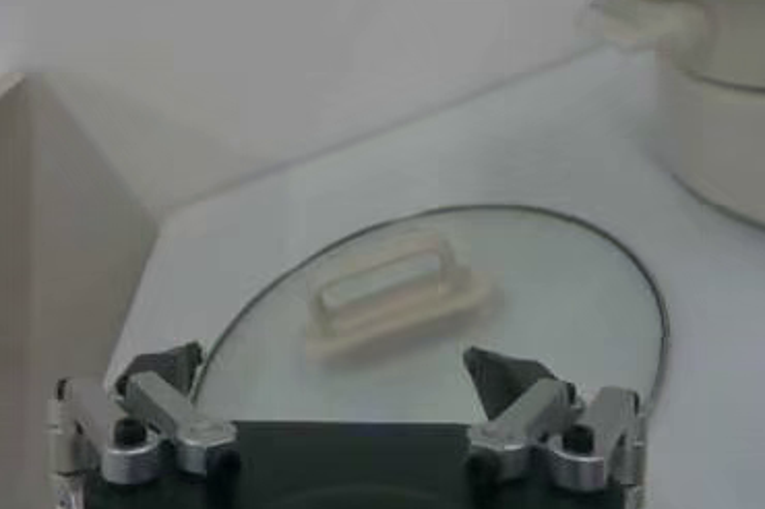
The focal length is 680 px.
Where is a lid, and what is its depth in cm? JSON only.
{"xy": [515, 282], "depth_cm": 41.8}
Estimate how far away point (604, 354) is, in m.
0.34
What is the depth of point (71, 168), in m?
0.71
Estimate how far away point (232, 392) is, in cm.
43.0
